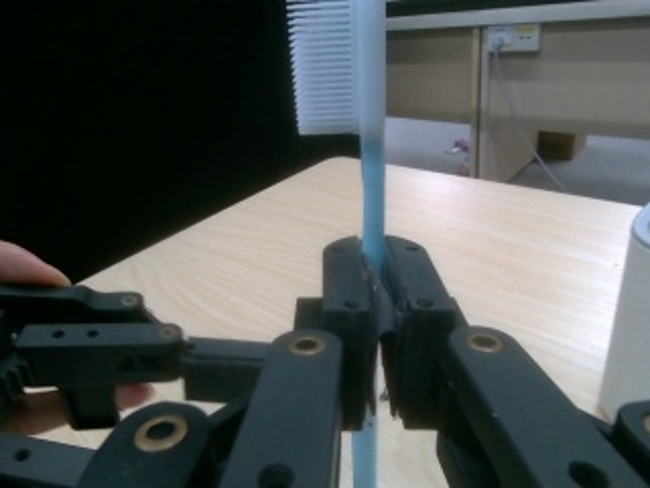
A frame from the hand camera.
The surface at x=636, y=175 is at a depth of one thousand seven hundred ninety-three millimetres.
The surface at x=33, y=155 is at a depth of nine hundred forty-nine millimetres.
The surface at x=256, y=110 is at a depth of one thousand three hundred ninety-five millimetres.
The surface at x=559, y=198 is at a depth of four hundred forty-five millimetres.
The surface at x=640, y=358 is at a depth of one hundred ninety-nine millimetres.
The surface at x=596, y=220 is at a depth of four hundred two millimetres.
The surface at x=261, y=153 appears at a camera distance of one thousand four hundred fifty-six millimetres.
